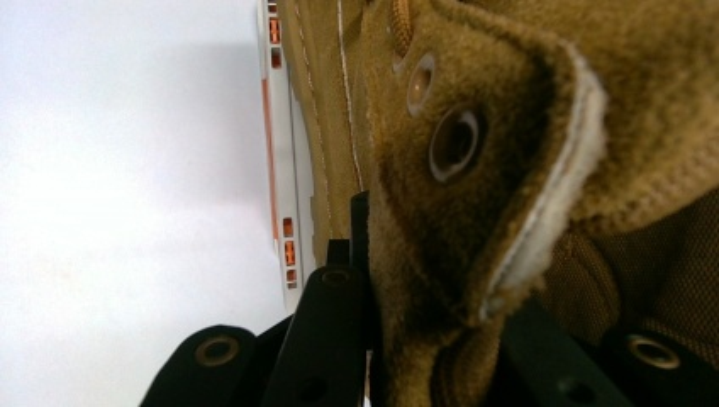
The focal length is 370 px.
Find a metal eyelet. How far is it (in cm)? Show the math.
Location: (460, 133)
Edge pixels: (440, 182), (470, 110)
Size in pixels = √((470 - 440)² + (182 - 110)²) = 78 px
Physical size ≈ 1.2 cm
Distance from the camera = focal length × physical size / size in pixels = 370 × 1.2 / 78 = 5.7 cm
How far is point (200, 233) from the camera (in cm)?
33.5
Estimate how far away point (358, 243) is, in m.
0.094
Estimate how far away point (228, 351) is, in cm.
6.3
